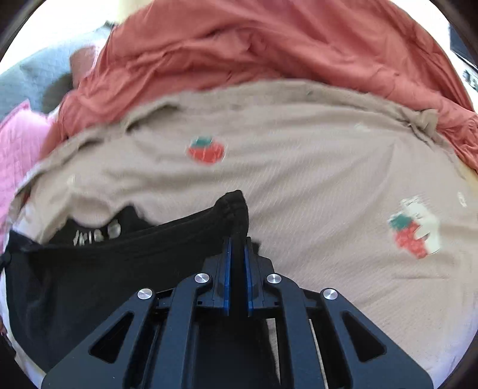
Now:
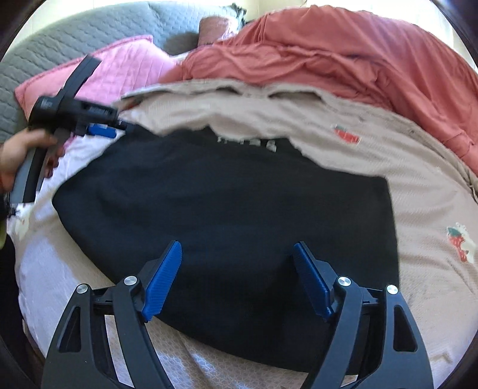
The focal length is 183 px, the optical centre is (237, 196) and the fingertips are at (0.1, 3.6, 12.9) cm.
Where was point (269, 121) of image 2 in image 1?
[118, 179]
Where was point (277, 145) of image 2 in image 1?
[120, 222]
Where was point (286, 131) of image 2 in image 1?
[134, 187]
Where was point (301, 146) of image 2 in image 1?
[146, 207]
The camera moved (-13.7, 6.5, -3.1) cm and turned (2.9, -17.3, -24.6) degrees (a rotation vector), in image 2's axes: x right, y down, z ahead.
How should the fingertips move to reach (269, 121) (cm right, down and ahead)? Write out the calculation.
Same point in image 1: (118, 179)
Lens distortion: too large to triangulate
Depth ≈ 31.2 cm
Right of the camera ≈ 5.8 cm
Down from the camera ≈ -13.6 cm
Offset = (right, down, depth) - fingertips = (5.8, -13.6, 31.2) - (0.1, 3.6, 12.9) = (5.7, -17.2, 18.3) cm
Would the fingertips close on that exact spot? no
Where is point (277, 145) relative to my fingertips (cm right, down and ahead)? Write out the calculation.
Same point in image 1: (120, 222)
Lens distortion: too large to triangulate
Depth ≈ 24.5 cm
Right of the camera ≈ 5.5 cm
Down from the camera ≈ -7.2 cm
Offset = (right, down, depth) - fingertips = (5.5, -7.2, 24.5) - (0.1, 3.6, 12.9) = (5.4, -10.8, 11.6) cm
Would the fingertips close on that exact spot? no
